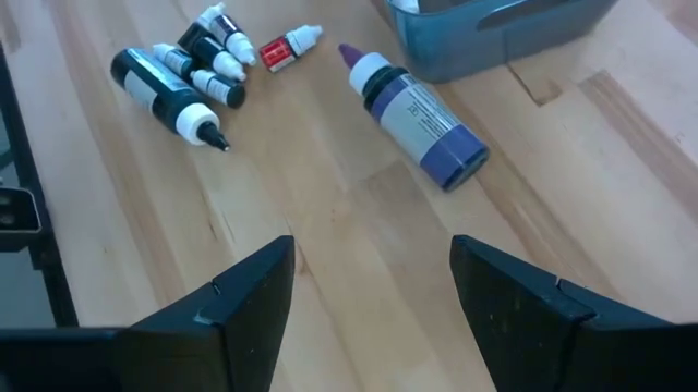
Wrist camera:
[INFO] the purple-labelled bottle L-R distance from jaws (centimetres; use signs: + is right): 3.0
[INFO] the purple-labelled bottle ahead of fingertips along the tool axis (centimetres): 10.7
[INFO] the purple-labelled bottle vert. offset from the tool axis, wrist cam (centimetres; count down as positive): -2.4
